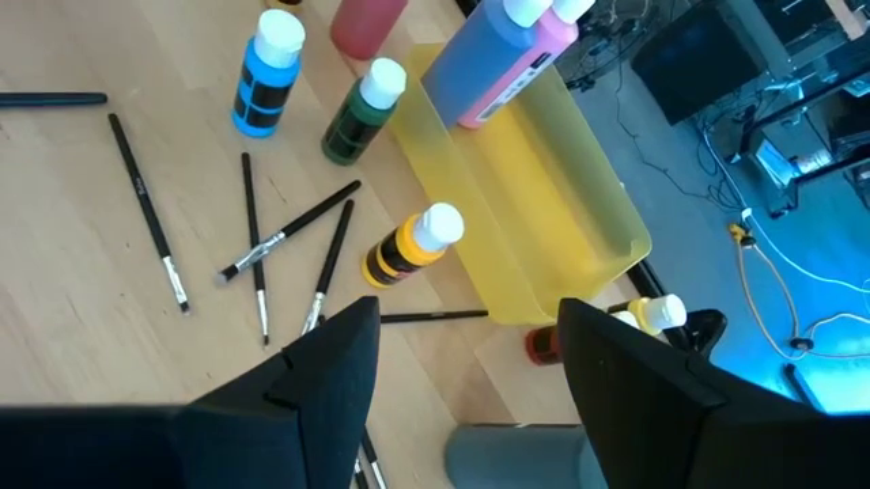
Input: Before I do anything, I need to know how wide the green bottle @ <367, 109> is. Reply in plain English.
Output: About 0.031 meters, judging by the image.
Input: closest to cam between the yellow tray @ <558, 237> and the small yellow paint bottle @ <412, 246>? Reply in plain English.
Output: the small yellow paint bottle
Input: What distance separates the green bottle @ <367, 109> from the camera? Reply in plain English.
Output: Approximately 0.306 meters.
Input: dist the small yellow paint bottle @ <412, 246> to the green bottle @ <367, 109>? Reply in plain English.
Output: Approximately 0.102 meters.
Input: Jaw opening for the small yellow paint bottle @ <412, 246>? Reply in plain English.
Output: Maybe 0.032 meters.
